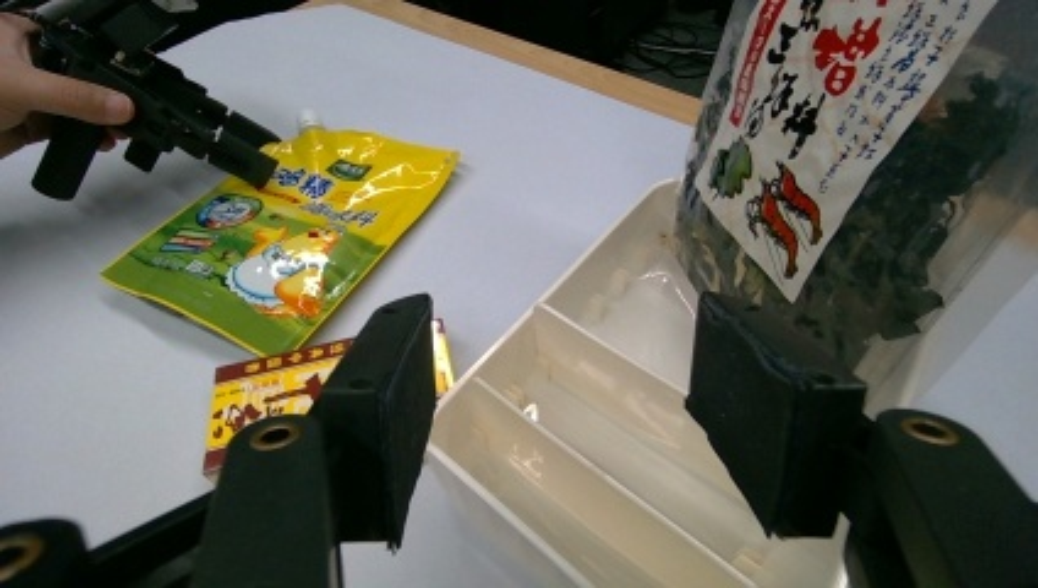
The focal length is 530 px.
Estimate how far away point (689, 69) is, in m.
1.790
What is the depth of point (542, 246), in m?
0.356
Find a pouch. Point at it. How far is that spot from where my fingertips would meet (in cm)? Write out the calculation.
Where the fingertips would meet: pixel (560, 325), depth ~ 11.2 cm
Pouch: pixel (280, 231), depth ~ 34.3 cm
Ahead = object depth - fingertip depth = 34.3 - 11.2 = 23.1 cm
Right of the fingertips ~ -16.3 cm
Down from the fingertips ~ -4.7 cm
Total distance = sqrt(ahead**2 + right**2 + down**2) = sqrt(23.1**2 + (-16.3)**2 + (-4.7)**2) = 28.7 cm
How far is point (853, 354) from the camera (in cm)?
17.7
